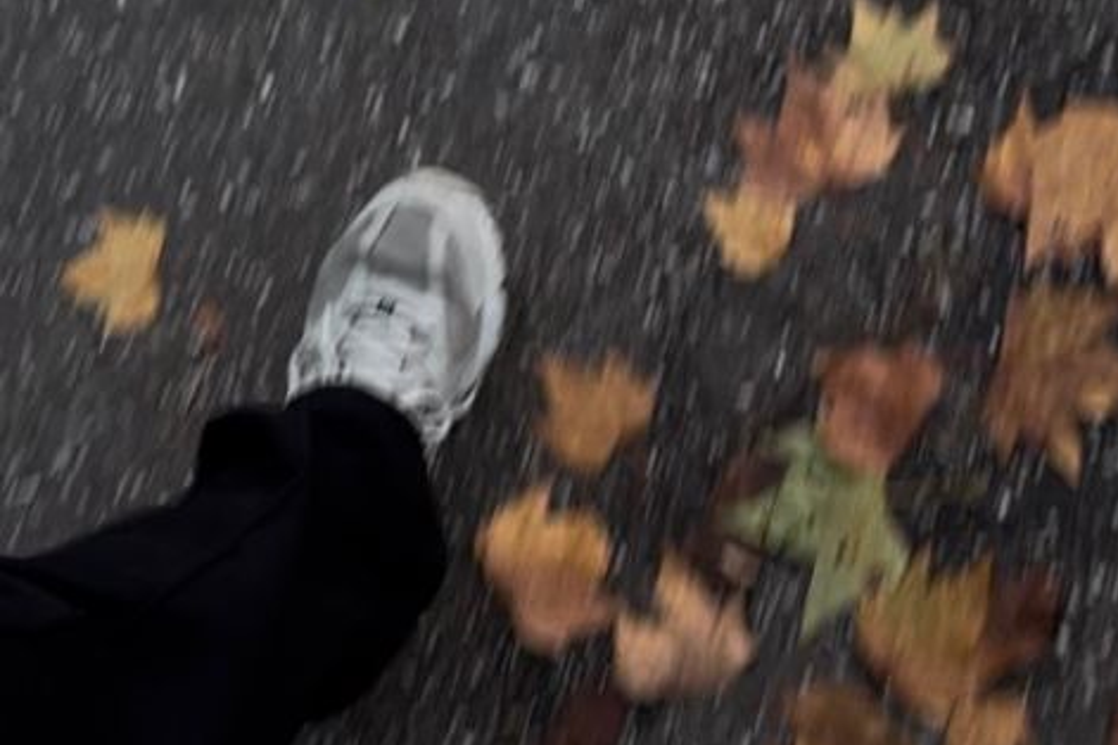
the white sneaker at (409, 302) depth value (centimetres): 168.2
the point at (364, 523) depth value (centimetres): 160.6
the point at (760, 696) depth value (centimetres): 167.3
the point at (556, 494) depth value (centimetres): 171.9
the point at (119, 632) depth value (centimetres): 140.6
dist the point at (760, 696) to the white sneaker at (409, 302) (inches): 12.8
